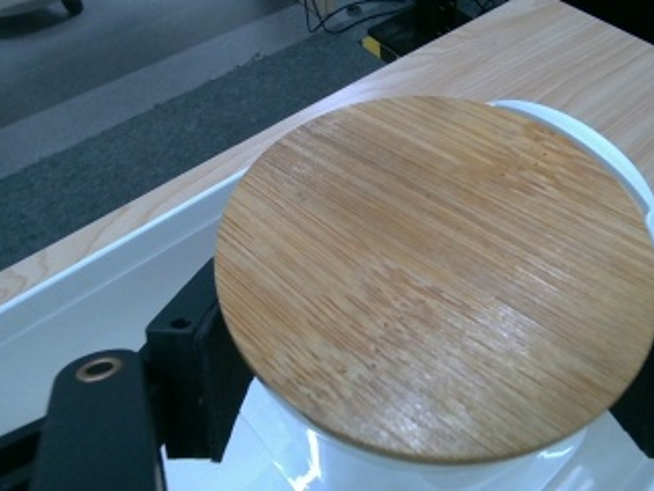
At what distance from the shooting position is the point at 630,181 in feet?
0.465

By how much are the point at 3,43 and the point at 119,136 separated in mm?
685

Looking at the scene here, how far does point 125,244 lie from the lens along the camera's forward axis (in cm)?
17.8

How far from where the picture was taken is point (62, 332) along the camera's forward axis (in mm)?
184

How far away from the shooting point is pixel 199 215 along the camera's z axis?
0.190m

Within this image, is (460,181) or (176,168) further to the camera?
(176,168)

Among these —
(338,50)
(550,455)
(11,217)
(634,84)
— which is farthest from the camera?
(338,50)

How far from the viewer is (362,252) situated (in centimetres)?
7.1

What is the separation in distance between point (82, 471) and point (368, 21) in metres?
1.614

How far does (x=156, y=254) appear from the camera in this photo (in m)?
0.189

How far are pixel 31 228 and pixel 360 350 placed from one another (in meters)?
1.267

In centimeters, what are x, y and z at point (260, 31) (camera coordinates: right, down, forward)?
(-21.5, -70.3, 147.6)

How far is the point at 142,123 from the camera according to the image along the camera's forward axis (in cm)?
127.7

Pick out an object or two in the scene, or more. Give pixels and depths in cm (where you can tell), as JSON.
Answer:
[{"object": "white jar", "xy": [460, 471]}, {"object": "round bamboo lid", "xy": [434, 277], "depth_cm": 6.7}]

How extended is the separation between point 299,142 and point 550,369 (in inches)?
2.27

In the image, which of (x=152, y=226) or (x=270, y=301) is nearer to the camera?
(x=270, y=301)

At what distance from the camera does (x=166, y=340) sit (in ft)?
0.233

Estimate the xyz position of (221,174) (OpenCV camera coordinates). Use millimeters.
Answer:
(-74, -50, 324)
